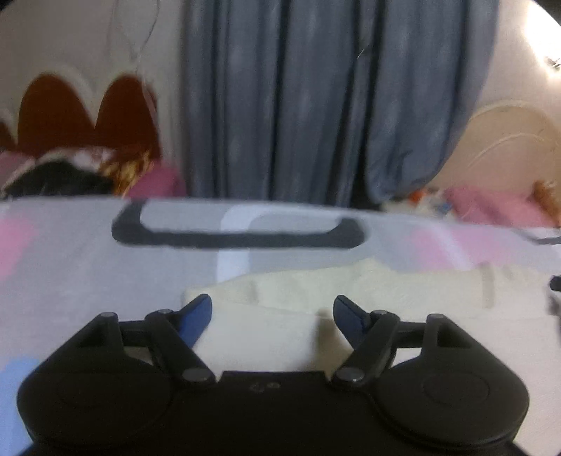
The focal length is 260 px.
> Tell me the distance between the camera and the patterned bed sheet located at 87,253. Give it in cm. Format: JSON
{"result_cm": 18.8}
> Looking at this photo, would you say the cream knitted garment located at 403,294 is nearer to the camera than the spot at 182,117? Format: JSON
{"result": true}
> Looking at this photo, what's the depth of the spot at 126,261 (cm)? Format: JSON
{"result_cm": 18.7}
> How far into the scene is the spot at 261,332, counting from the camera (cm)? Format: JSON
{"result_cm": 15.3}
